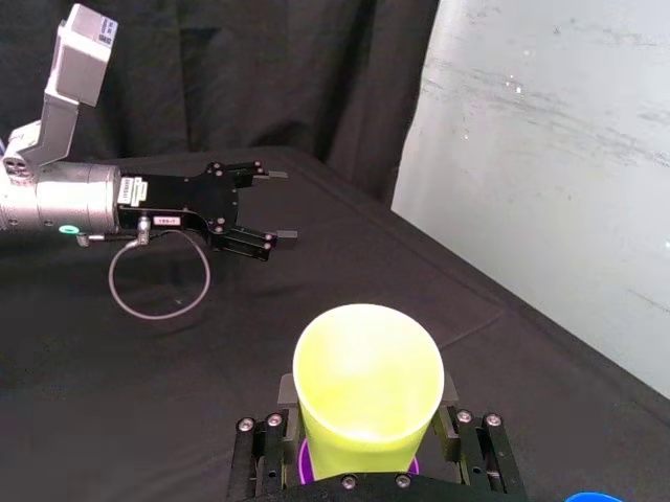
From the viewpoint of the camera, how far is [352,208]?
2.136 feet

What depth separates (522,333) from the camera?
445 millimetres

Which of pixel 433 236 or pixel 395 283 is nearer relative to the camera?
pixel 395 283

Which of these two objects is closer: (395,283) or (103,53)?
(103,53)

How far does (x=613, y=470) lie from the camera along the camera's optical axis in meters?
0.320

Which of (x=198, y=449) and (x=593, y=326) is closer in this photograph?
(x=198, y=449)

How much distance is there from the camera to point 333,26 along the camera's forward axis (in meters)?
0.732

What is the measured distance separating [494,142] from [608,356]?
42.4 cm

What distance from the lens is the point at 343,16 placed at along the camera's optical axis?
0.727 meters

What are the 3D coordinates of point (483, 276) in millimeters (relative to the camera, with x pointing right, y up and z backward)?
(185, -24, -530)

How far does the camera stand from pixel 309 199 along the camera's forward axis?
0.659 meters

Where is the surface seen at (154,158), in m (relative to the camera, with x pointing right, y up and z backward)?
(-0.320, 0.173, -0.713)

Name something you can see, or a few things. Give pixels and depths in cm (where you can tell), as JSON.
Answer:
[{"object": "purple cup", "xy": [305, 459]}, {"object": "yellow-green cup", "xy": [366, 381], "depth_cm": 18.5}]

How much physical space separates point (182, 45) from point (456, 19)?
0.512 metres

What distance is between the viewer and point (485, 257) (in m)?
0.857

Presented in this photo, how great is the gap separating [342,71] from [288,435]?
766mm

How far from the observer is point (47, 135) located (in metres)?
0.273

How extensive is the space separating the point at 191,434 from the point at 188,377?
55mm
